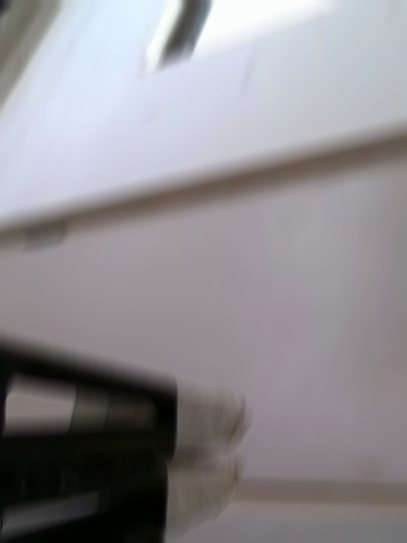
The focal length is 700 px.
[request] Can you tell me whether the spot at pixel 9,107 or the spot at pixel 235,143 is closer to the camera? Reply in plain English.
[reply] Closer: the spot at pixel 235,143
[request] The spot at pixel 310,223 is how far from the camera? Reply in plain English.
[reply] 101.8 centimetres from the camera.
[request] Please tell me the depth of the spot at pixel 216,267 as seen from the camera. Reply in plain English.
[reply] It's roughly 105.1 centimetres from the lens.
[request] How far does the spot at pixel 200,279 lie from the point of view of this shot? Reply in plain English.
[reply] About 104.8 centimetres from the camera.
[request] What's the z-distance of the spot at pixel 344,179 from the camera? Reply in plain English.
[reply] About 105.1 centimetres.
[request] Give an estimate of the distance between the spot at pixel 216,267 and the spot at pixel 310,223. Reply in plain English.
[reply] They're about 14.8 centimetres apart.
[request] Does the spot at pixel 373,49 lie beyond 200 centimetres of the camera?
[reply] No
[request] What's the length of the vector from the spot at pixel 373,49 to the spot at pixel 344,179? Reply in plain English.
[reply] Approximately 25.9 centimetres.
